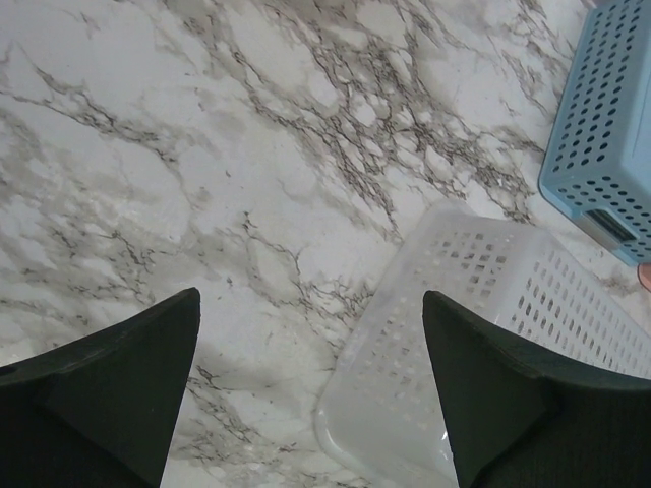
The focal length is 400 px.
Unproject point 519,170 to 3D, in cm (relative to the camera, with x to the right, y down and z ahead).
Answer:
(21.2, -8.8, 44.2)

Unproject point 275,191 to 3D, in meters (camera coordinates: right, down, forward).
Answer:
(-0.043, -0.046, 0.322)

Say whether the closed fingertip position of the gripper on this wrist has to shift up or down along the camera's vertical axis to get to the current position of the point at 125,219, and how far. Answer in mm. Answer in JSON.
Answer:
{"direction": "up", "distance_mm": 40}

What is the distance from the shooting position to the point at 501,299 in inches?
11.13

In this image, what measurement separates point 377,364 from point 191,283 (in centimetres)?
15.4

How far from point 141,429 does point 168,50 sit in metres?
0.284

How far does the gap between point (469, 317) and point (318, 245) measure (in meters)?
0.228

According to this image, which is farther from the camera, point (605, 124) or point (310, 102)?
point (605, 124)

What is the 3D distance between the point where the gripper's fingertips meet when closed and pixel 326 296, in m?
0.185

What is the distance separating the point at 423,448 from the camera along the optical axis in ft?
0.842

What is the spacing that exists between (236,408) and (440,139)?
30.9 centimetres

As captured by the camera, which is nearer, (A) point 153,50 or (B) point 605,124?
(A) point 153,50

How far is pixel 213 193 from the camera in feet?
0.989

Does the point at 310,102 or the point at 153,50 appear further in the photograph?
the point at 310,102

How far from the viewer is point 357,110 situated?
0.361 meters

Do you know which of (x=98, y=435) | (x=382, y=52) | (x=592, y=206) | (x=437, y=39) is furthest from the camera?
(x=592, y=206)

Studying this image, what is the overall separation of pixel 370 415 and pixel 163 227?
0.669 feet

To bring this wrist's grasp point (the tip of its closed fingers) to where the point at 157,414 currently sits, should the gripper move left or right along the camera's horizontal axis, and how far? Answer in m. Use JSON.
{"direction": "left", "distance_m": 0.042}

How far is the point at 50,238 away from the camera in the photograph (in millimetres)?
256

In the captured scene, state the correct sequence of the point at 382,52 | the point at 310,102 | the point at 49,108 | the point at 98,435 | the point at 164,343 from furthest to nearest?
the point at 382,52 > the point at 310,102 > the point at 49,108 > the point at 164,343 > the point at 98,435

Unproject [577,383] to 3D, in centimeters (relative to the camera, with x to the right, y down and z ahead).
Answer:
(4.0, 2.2, 6.3)

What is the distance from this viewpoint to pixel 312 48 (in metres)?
0.346

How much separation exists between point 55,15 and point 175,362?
0.907 feet

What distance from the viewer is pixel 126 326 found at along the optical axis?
105 millimetres

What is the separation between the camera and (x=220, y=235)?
0.301m

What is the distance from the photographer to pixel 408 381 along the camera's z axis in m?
0.282

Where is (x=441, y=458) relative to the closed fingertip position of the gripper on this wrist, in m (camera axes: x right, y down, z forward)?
(0.078, 0.113, 0.100)
